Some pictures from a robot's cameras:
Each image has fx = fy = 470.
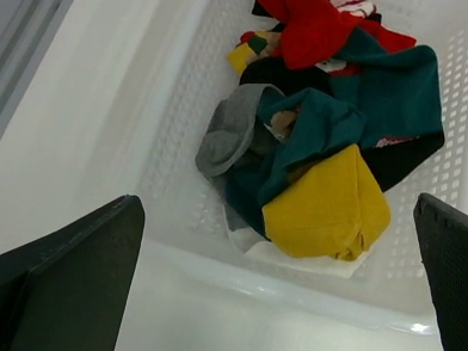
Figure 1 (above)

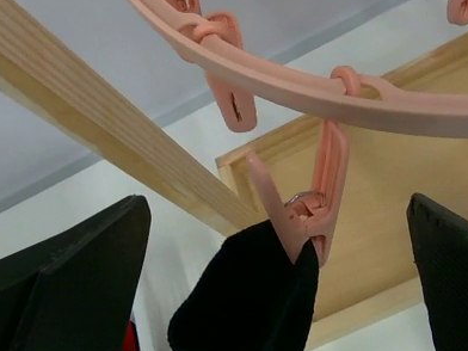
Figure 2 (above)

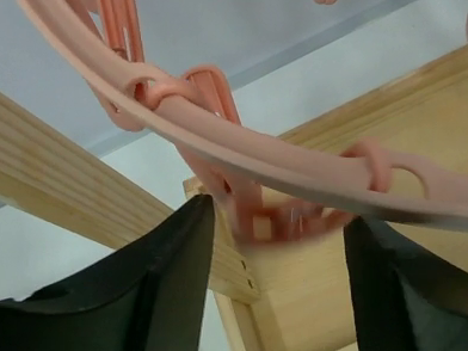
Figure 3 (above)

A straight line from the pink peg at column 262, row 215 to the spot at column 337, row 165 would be 4.2 cm long.
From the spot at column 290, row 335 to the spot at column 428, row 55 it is 35.3 cm.
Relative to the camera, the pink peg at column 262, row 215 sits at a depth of 13.5 cm.
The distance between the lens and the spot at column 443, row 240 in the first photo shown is 12.0 cm.
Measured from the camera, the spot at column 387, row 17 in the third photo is 57.1 cm away.
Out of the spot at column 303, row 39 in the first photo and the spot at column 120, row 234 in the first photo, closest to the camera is the spot at column 120, row 234 in the first photo.
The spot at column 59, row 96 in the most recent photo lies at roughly 57.8 cm from the camera.
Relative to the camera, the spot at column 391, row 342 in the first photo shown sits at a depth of 41.3 cm.
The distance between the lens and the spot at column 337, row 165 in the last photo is 9.8 cm.
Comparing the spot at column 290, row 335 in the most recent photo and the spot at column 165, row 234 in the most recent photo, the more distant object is the spot at column 290, row 335 in the most recent photo.
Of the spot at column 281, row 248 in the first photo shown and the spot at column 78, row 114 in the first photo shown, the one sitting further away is the spot at column 78, row 114 in the first photo shown.
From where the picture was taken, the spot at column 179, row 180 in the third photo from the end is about 42.3 cm away.
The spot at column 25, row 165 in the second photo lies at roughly 73.0 cm from the camera.
